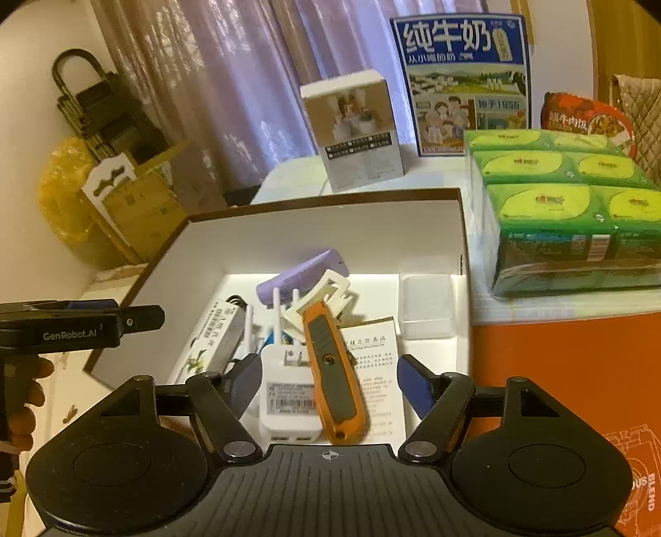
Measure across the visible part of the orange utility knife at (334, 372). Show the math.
True span ≈ 3.3 cm
Opposite edges: (314, 379), (352, 367)
Span in the image = √((352 − 314)² + (379 − 367)²) = 40 px
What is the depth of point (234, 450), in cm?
5.7
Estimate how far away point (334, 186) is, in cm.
52.7
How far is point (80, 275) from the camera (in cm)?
120.9
